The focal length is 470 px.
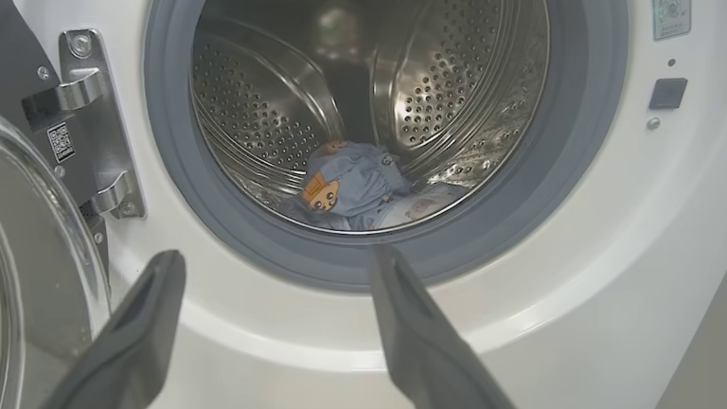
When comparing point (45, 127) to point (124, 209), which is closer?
point (45, 127)

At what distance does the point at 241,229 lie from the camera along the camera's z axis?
369 millimetres

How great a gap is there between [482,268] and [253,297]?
19.9 centimetres

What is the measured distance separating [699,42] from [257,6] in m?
0.454

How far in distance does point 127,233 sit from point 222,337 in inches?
4.98

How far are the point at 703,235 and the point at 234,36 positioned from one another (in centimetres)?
52.8

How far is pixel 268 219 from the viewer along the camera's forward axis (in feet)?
1.328

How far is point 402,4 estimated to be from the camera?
0.619m

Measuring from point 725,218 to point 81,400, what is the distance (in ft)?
1.507

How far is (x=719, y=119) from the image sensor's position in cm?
35.2

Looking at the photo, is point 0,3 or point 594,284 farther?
point 594,284

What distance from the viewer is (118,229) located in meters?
0.346

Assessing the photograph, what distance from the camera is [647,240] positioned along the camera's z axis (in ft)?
1.312

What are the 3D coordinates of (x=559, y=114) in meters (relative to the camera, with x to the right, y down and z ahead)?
(0.146, -0.068, 0.368)

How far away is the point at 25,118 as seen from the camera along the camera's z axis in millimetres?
218

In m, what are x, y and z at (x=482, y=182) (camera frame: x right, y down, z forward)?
(0.108, -0.021, 0.447)

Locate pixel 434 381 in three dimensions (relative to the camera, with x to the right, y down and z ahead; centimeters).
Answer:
(1.0, 2.6, 7.2)

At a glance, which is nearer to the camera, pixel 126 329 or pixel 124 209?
pixel 126 329

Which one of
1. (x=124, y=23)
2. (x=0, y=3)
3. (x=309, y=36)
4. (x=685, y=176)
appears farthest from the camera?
(x=309, y=36)

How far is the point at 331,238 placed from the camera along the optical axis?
44.0 cm

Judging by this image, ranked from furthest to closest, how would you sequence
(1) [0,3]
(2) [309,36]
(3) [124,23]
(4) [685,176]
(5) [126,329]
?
(2) [309,36] > (4) [685,176] > (3) [124,23] > (1) [0,3] > (5) [126,329]

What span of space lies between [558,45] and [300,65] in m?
0.367

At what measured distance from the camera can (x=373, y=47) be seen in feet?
2.140
